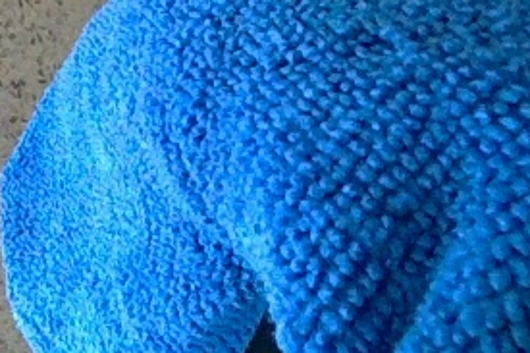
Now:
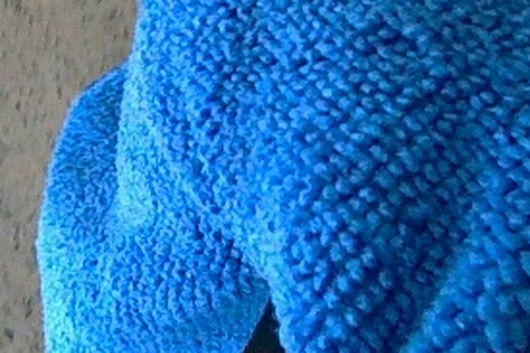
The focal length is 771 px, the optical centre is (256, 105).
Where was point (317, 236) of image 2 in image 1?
moved
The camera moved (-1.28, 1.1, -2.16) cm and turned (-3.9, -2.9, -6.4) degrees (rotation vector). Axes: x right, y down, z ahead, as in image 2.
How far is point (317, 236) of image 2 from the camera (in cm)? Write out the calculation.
Same point in image 1: it moved, so can't triangulate
Depth ~ 6.6 cm
